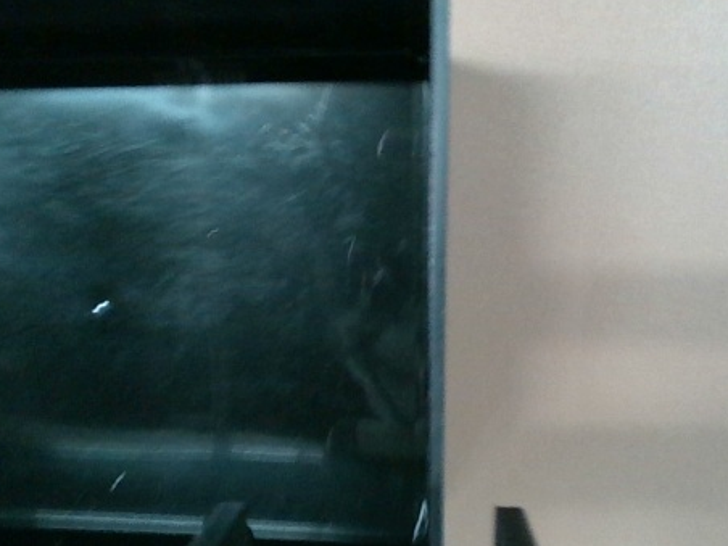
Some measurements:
Estimate how far from the lens the surface at (84, 504) is.
Around 293 mm.
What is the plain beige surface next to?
A dark, glossy, scuffed surface
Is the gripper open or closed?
Open
Guess how far the surface at (165, 372) is from the lens.
About 275 mm from the camera.
Give the depth of the spot @ (189, 277) relative to the camera.
It's 264 mm away.
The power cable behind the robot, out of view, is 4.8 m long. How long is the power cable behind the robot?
4.8 m
How far are the spot @ (189, 277) and the surface at (268, 397) from each other?
Best guess: 60 mm.
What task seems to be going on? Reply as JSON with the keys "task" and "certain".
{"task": "unclear, no object is being visibly handled", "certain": false}
